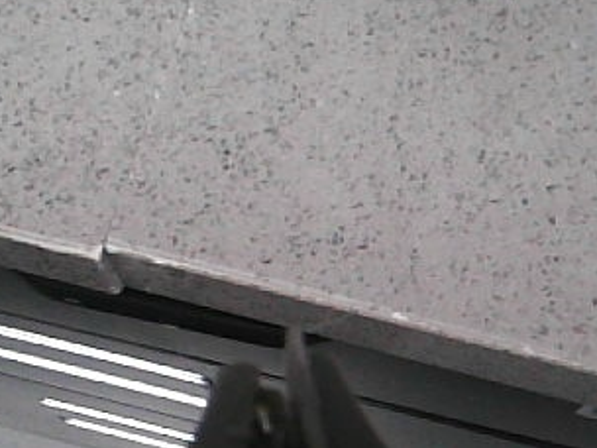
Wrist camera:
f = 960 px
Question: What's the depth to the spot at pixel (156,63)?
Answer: Approximately 33.2 centimetres

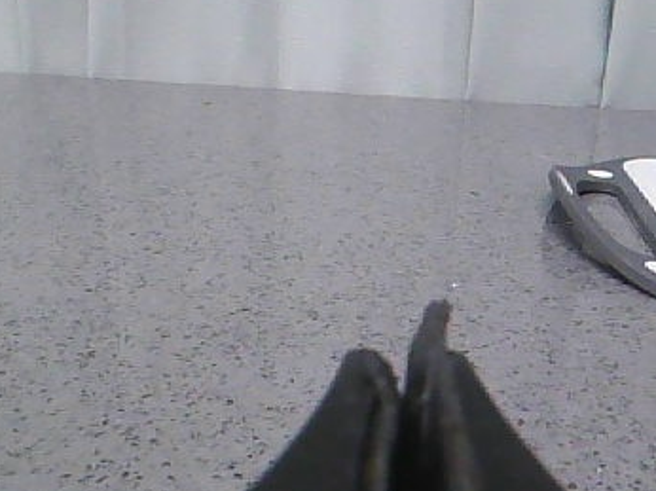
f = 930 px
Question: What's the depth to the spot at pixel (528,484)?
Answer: Approximately 8.6 centimetres

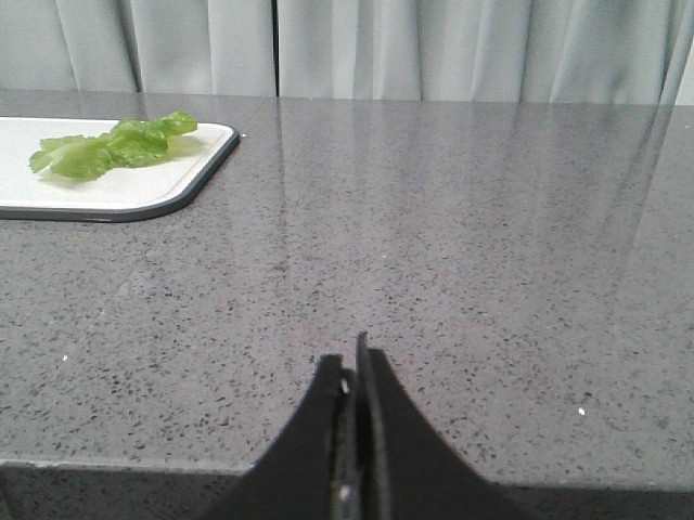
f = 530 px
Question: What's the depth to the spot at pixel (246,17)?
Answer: Approximately 69.8 centimetres

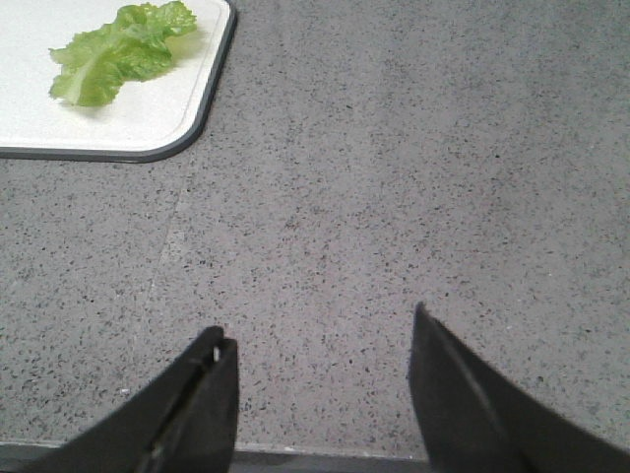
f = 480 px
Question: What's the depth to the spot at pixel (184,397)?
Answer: Approximately 8.2 centimetres

